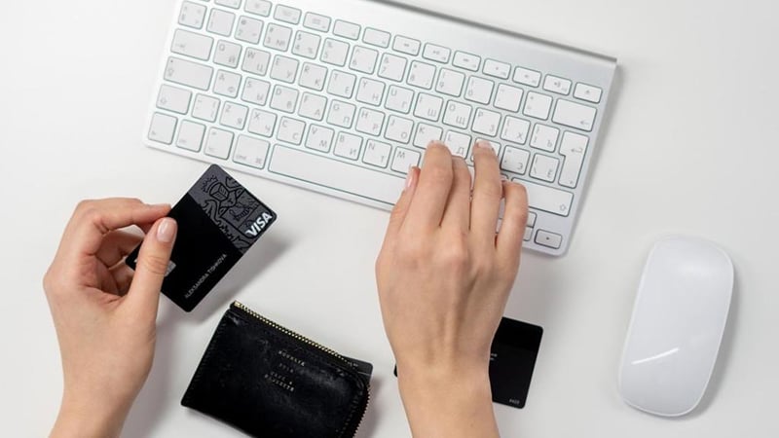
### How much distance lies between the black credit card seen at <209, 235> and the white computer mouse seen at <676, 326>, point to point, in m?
Around 0.297 metres.

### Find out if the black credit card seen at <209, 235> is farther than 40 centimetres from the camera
yes

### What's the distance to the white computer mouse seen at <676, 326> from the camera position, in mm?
771 millimetres from the camera.

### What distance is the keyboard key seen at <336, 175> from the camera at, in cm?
78.5 centimetres from the camera.

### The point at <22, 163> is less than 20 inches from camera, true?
no

